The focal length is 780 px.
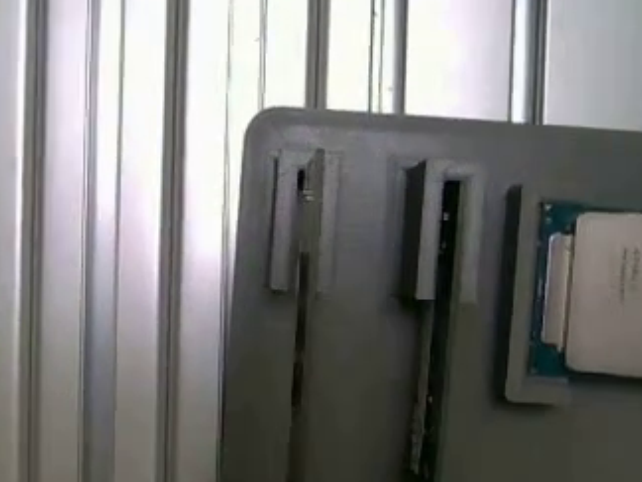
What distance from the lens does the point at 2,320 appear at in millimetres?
213

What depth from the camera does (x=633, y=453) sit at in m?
0.223

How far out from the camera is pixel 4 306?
0.213 metres

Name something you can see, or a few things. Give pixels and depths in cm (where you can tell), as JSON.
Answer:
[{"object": "processor", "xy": [635, 294], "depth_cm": 21.0}, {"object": "ram", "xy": [300, 385]}]

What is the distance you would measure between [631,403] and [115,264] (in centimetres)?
14.9

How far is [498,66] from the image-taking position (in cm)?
23.0

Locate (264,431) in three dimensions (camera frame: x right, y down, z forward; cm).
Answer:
(-1.6, 5.3, 21.4)

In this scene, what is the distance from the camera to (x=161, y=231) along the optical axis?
0.719ft

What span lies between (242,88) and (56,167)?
58 mm

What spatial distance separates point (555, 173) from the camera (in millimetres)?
223

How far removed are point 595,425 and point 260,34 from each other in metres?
0.144

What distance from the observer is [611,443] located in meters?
0.223

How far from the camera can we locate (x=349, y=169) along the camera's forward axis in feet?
0.716

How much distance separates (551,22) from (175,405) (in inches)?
5.98

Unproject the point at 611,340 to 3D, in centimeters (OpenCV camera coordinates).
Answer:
(7.4, 2.6, 21.0)
